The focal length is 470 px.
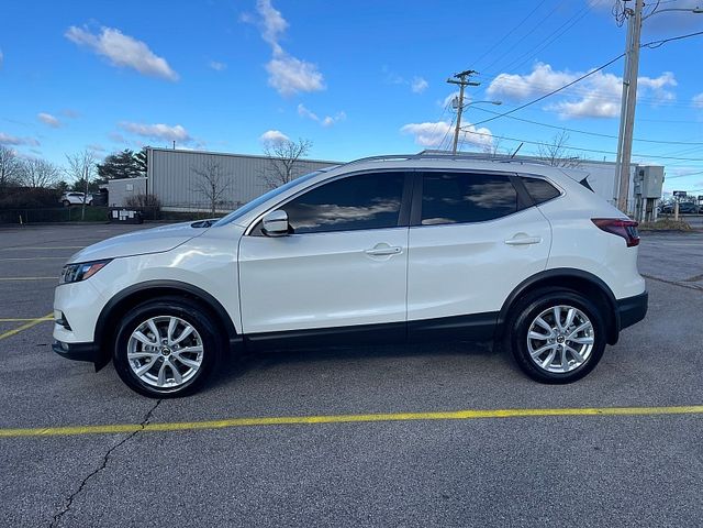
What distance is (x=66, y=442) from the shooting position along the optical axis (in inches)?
124

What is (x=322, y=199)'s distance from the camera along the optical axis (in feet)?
12.7

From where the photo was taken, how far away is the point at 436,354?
15.6ft

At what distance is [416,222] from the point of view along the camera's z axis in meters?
3.88

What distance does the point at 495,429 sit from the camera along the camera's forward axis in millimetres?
3297

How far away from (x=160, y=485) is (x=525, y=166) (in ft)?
12.2

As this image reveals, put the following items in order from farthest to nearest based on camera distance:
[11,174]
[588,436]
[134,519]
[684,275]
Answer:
[11,174] > [684,275] > [588,436] > [134,519]

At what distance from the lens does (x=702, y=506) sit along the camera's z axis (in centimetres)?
248

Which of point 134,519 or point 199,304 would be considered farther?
point 199,304

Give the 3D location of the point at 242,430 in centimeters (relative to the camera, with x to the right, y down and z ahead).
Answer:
(-77, 117, 331)

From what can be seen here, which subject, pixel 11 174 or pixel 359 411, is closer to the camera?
pixel 359 411

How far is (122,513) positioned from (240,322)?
1.57 meters

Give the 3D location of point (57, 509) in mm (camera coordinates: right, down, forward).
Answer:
(-1537, 1284, 2473)

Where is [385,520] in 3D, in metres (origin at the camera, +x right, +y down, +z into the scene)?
(0.17, 1.30, 2.39)

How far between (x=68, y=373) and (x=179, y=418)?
1591mm

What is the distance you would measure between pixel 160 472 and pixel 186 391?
1001 millimetres

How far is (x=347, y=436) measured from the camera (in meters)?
3.23

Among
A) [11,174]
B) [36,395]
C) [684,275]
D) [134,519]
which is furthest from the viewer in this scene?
[11,174]

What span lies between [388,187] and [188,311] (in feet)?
6.20

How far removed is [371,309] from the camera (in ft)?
12.6

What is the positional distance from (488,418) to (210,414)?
2067 mm

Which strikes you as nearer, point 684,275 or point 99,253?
point 99,253

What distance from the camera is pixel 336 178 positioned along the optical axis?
392 centimetres
